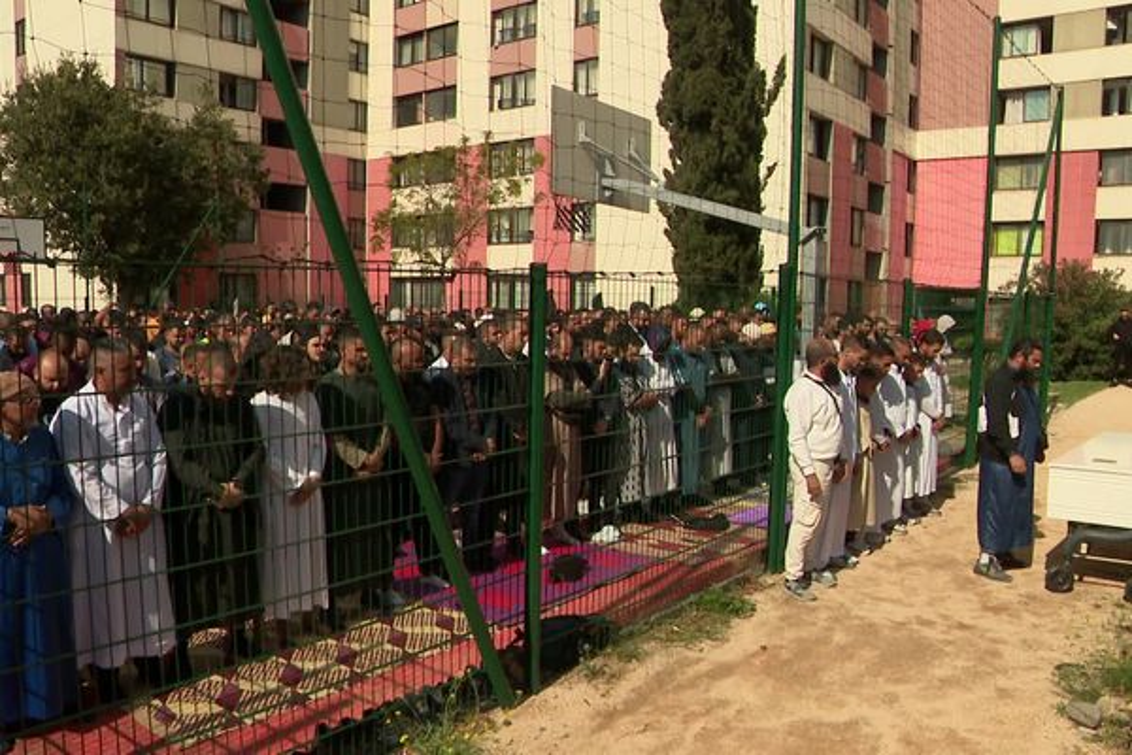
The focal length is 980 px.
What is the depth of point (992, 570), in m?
7.000
